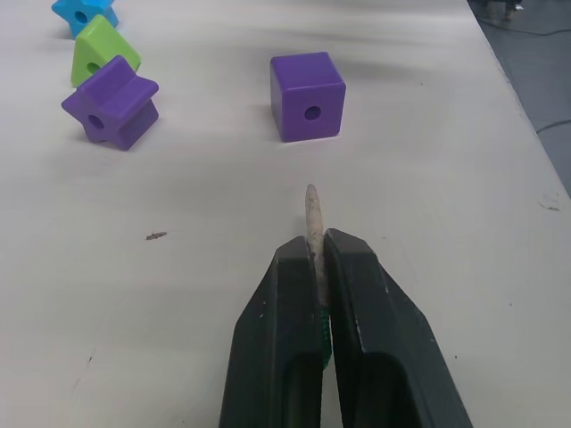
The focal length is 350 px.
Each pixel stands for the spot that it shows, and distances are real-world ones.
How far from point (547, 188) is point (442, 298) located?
0.079 m

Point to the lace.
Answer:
(312, 218)

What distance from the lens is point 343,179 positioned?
150mm

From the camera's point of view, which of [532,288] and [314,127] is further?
[314,127]

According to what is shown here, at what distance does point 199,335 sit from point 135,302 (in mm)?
25

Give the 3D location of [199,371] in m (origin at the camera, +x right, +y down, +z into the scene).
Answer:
(-0.024, 0.046, 0.100)

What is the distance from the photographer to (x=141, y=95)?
157 mm

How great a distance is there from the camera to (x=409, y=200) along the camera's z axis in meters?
0.143

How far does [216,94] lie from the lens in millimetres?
192

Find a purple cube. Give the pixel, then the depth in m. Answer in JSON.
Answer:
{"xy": [307, 95], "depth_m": 0.150}

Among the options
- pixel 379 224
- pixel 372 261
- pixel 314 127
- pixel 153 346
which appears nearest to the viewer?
pixel 372 261

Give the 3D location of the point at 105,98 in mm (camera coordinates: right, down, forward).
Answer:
(-77, -49, 150)

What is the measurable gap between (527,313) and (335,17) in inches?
9.23

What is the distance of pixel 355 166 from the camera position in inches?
6.14

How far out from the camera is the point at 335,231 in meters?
0.096

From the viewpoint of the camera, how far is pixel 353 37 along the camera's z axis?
239 millimetres

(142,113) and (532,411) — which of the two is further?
(142,113)

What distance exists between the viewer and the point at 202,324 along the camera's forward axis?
10.9cm

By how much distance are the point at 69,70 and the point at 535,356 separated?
26.5 centimetres
